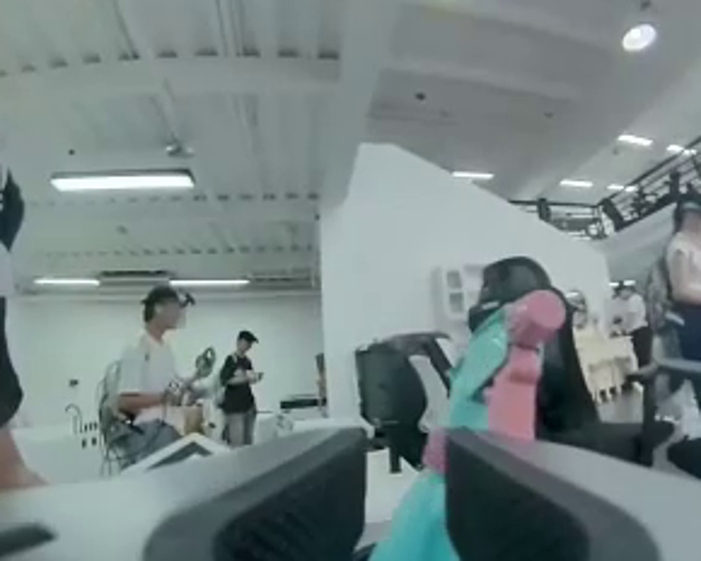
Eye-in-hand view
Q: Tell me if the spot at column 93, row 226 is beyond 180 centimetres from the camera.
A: yes
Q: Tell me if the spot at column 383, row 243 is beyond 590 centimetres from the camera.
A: no
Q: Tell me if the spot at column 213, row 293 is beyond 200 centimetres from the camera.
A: yes
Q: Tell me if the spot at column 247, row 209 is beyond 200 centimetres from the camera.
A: yes
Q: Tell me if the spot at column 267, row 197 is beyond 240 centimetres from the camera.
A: yes
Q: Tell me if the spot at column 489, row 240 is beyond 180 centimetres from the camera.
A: yes
